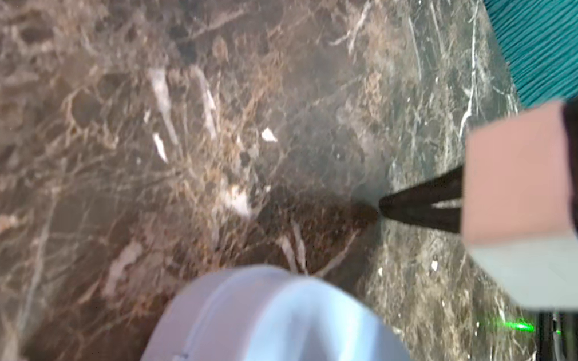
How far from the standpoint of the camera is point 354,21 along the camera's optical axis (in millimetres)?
219

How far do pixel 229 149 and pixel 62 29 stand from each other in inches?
2.42

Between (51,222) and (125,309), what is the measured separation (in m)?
0.029

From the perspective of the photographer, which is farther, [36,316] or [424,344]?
[424,344]

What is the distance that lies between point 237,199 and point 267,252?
2.3 cm

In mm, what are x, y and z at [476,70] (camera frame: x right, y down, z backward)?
(177, -99, -380)

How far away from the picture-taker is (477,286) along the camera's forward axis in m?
0.307

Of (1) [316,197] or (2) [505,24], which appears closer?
(1) [316,197]

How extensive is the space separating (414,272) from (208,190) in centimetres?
15.2

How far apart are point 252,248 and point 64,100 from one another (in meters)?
0.076

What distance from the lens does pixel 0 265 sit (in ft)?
0.274

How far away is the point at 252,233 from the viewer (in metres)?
0.141

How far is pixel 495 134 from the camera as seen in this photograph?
74 mm

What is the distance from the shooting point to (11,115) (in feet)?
0.291

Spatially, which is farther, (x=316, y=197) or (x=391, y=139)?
(x=391, y=139)

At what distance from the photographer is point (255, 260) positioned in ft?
0.462

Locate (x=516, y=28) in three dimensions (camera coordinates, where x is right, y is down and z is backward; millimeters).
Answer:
(297, -187, -528)

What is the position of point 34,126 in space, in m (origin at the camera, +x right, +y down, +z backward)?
(-0.064, -0.013, -0.092)

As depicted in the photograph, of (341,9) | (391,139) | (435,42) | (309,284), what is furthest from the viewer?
(435,42)

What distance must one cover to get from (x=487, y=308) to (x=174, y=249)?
0.939ft

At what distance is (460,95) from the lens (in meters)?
0.336

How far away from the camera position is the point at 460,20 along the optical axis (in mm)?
369

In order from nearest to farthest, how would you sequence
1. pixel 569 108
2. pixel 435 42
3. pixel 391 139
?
pixel 569 108
pixel 391 139
pixel 435 42
